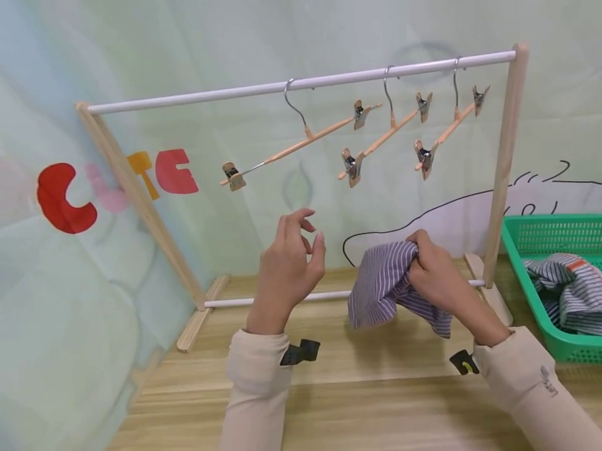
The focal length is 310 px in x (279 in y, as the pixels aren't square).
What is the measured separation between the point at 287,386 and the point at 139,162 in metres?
0.475

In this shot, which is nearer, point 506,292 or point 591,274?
point 591,274

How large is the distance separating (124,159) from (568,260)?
0.701 meters

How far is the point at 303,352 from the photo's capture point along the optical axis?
1.230 feet

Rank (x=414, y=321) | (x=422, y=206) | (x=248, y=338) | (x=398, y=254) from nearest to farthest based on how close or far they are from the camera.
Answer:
(x=248, y=338) < (x=398, y=254) < (x=414, y=321) < (x=422, y=206)

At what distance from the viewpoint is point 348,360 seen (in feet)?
1.656

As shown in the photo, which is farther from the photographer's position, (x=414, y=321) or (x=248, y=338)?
(x=414, y=321)

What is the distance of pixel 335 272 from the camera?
0.733 m

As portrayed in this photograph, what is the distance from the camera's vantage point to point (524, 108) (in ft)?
1.593

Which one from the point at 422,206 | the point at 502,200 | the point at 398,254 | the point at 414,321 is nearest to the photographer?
the point at 398,254

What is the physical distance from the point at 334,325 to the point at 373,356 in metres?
0.106

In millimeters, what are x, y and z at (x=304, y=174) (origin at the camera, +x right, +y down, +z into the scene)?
(8, -111, 612)

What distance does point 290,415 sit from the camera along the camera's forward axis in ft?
1.461

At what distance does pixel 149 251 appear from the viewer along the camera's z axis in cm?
58.3

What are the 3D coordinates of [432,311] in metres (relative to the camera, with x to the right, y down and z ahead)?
(0.193, 0.141, 0.425)

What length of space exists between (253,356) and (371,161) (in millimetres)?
423

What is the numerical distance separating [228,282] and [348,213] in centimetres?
34.2

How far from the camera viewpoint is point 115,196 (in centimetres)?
53.4

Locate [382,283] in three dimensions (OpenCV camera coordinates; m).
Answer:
(0.112, 0.089, 0.407)

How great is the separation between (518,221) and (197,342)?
695 millimetres

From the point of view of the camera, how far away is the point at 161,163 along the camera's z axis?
2.066 feet

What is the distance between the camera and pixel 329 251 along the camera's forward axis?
70.8 centimetres
